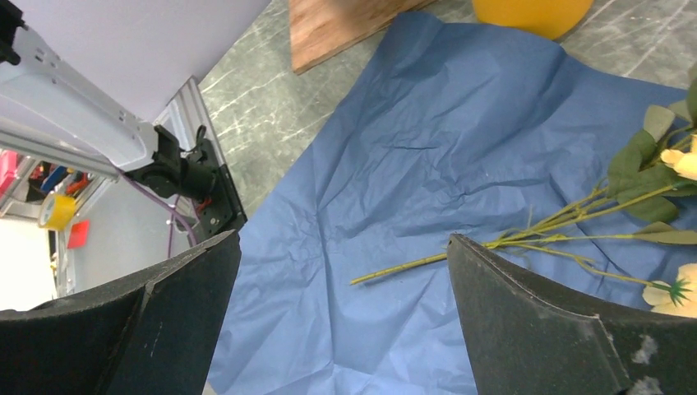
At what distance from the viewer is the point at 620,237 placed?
0.30 m

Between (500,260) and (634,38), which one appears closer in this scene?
(500,260)

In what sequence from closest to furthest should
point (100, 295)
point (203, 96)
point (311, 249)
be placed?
point (100, 295) < point (311, 249) < point (203, 96)

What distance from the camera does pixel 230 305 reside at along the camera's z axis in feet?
1.56

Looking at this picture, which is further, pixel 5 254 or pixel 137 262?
pixel 5 254

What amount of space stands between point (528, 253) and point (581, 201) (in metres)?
0.07

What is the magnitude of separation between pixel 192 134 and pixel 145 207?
18.3cm

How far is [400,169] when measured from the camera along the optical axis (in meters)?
0.43

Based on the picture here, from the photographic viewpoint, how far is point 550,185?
0.35 meters

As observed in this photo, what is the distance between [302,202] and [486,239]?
25.5 cm

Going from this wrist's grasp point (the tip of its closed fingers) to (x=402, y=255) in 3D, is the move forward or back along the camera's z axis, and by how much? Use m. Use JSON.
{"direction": "forward", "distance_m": 0.269}

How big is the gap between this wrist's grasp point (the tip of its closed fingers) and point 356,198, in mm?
310

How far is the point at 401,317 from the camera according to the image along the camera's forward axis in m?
0.40

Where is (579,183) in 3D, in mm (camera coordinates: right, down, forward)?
(218, -12, 344)

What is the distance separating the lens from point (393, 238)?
43.0 centimetres

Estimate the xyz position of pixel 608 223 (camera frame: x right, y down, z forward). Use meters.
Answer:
(0.231, 0.025, 0.321)

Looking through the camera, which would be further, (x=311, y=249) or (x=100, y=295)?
(x=311, y=249)

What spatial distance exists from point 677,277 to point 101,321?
365 mm

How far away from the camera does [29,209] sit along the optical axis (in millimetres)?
2426

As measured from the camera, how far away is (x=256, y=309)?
468 mm

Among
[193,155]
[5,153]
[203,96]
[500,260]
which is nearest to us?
[500,260]

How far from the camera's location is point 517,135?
38.1cm

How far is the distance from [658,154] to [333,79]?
41.6cm

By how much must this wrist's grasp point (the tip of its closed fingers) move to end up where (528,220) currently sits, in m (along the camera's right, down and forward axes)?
(0.179, 0.006, 0.206)

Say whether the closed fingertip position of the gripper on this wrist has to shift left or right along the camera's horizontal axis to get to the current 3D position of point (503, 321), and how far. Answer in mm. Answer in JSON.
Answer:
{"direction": "right", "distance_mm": 45}

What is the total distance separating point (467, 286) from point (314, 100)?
0.49m

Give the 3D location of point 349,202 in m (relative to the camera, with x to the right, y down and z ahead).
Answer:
(-0.007, 0.009, 0.465)
